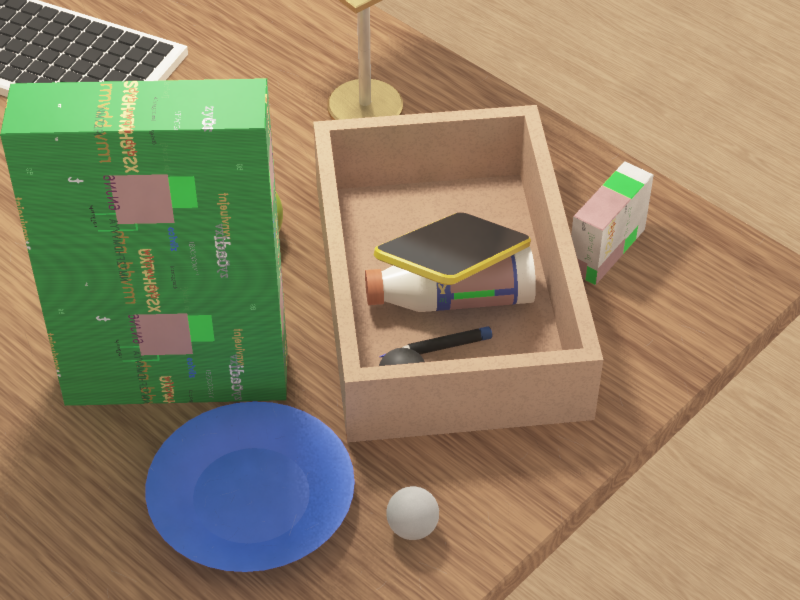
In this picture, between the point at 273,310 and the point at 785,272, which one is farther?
the point at 785,272

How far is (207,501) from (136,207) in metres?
0.243

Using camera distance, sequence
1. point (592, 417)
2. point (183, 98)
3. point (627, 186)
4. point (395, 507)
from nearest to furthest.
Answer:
point (183, 98) → point (395, 507) → point (592, 417) → point (627, 186)

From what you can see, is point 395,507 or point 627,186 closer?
point 395,507

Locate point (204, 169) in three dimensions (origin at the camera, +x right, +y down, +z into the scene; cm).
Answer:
(-13.6, -9.1, 113.4)

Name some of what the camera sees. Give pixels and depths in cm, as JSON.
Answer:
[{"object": "phone", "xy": [452, 248], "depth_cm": 131.3}, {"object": "ball", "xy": [412, 513], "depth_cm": 120.8}]

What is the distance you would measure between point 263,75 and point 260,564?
0.578 meters

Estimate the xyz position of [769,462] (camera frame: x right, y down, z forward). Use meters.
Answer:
(0.548, 0.241, 2.422)

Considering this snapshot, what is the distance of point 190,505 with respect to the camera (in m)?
1.250

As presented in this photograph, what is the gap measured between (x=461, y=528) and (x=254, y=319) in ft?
0.737

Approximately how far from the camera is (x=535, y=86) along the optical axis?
2.997 metres

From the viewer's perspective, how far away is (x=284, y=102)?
157.4cm

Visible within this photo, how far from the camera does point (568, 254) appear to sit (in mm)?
1334

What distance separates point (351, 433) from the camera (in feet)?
4.232

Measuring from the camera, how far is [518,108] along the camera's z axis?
4.776 ft

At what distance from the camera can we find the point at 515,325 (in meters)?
1.378

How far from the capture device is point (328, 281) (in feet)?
4.608

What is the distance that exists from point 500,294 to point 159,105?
1.210 feet
